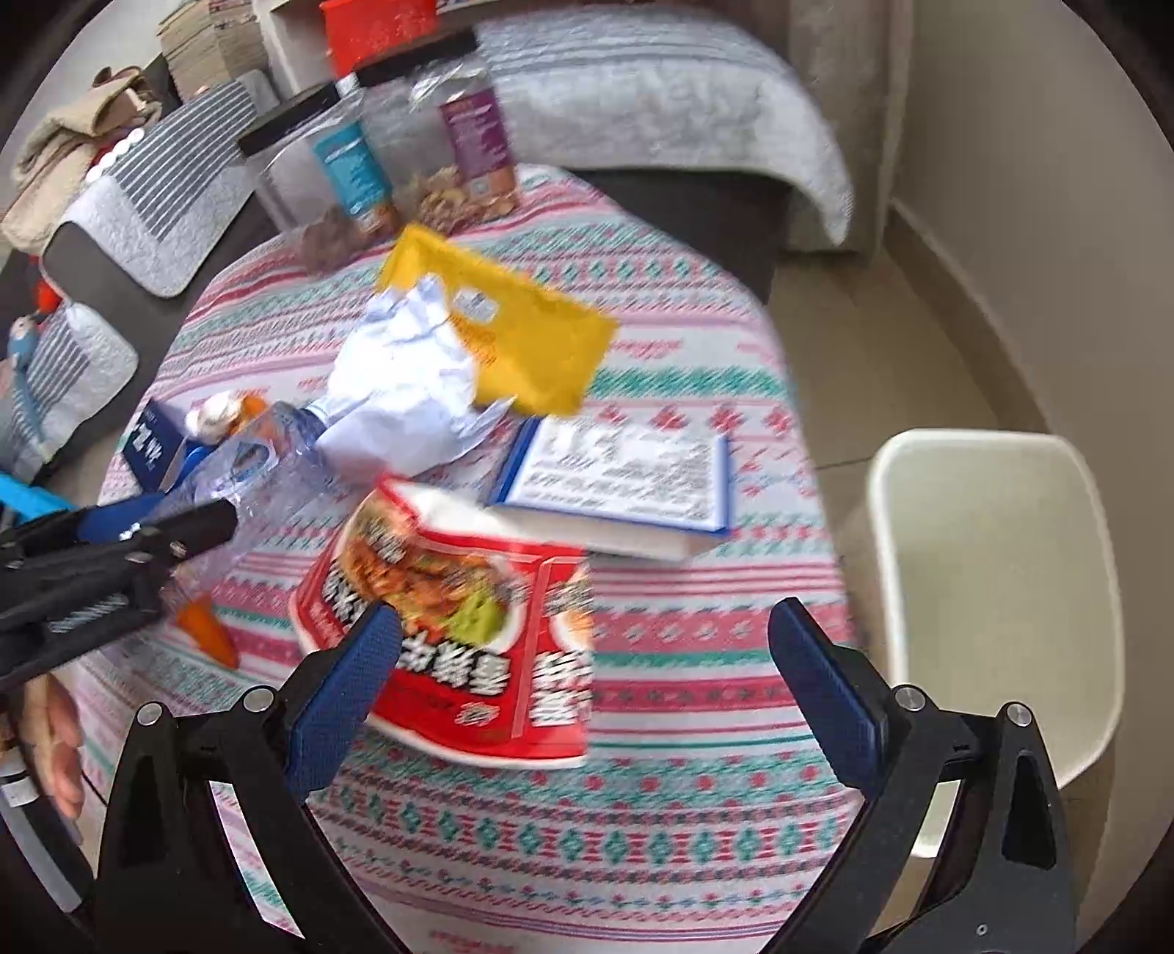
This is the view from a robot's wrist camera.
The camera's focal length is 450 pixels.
If the photo is cropped starting at the lower edge, would the crushed red instant-noodle cup be removed before the blue-edged booklet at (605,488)?

yes

Does a band rising from the image's bottom edge touch the blue-edged booklet before it touches the crushed red instant-noodle cup?

no

